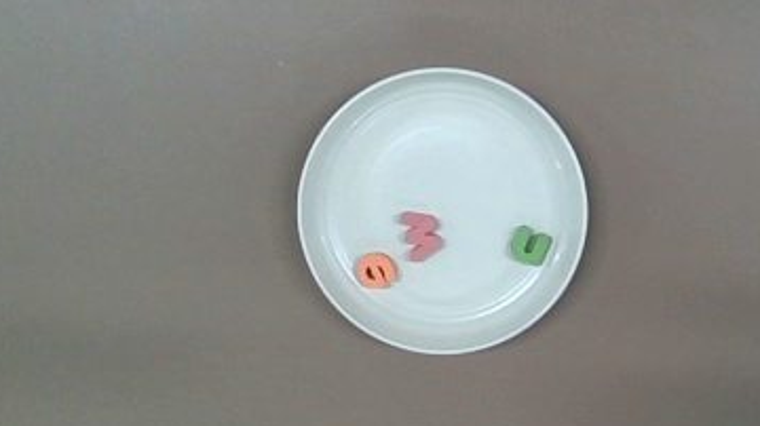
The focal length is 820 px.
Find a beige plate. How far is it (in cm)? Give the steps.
Position in the image: (442, 136)
Edge pixels: (296, 211), (587, 211)
Apparent size = 587 − 296 = 291 px
Physical size ≈ 20.0 cm
Depth = focal length × physical size / apparent size = 820 × 20.0 / 291 = 56.4 cm
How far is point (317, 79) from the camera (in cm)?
56.9
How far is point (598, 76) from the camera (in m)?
0.570
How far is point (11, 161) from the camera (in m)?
0.578
